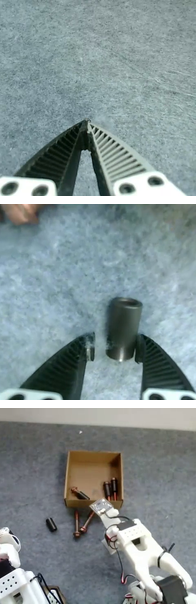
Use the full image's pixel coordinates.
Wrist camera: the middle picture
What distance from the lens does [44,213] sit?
0.100m

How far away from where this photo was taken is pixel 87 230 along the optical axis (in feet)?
0.332

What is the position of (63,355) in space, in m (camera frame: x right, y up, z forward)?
(-0.018, -0.028, 0.099)

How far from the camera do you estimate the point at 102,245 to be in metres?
0.103

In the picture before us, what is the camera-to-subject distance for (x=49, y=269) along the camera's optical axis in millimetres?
109

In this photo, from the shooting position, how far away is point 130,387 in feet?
0.431

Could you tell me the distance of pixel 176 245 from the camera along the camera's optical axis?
0.330ft

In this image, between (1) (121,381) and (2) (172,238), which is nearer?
(2) (172,238)

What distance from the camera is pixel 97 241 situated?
4.04 inches

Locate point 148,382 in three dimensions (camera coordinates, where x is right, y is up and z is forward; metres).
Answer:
(0.023, -0.036, 0.081)

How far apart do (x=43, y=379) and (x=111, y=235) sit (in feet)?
0.261

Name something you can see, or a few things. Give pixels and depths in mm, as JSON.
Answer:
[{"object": "black sleeve", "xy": [123, 326], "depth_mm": 103}]

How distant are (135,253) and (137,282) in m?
0.017

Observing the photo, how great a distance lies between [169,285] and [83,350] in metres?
0.063

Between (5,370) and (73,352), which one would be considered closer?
(73,352)

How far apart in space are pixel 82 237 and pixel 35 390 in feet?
0.256

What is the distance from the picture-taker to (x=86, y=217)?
0.326ft

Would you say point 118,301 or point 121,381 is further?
point 121,381
